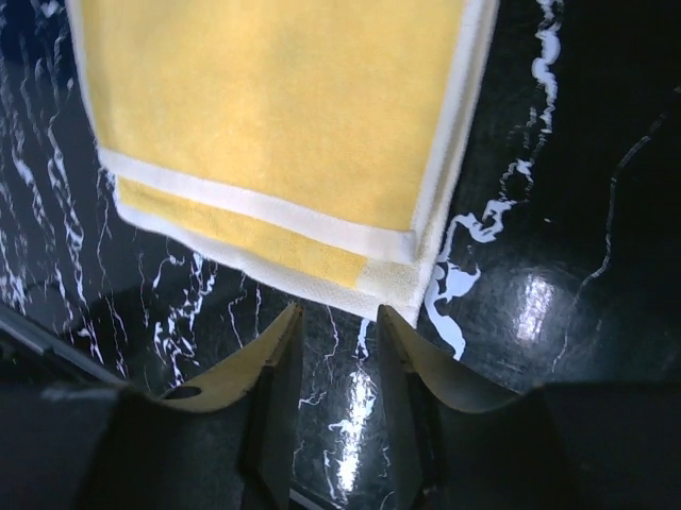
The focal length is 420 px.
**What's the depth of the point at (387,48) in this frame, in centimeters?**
18 centimeters

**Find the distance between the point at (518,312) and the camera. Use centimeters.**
19 centimeters

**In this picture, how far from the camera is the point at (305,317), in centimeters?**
26 centimeters

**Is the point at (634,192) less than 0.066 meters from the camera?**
no

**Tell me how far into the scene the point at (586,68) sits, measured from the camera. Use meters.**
0.15 meters

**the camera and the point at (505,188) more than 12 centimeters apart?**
yes

